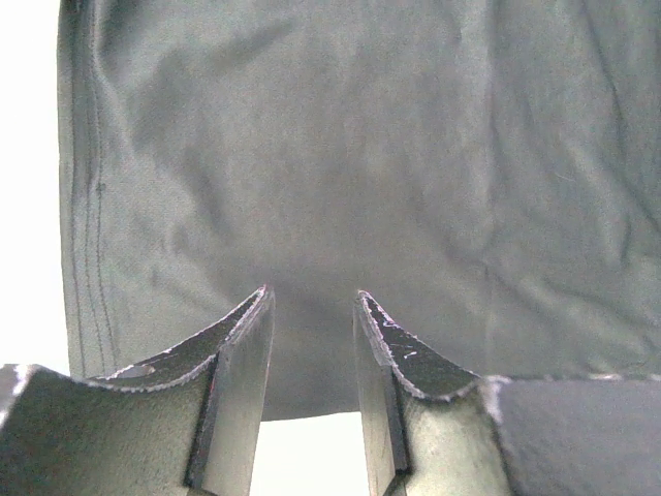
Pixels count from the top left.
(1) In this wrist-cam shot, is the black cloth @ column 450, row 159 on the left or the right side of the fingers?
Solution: right
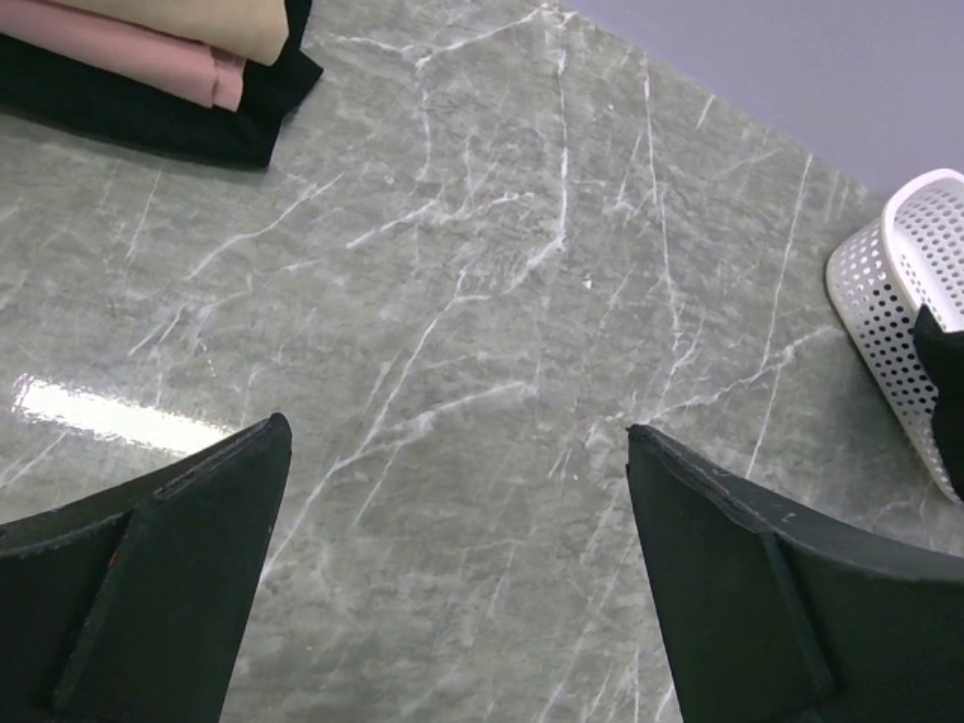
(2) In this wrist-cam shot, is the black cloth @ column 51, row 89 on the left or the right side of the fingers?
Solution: left
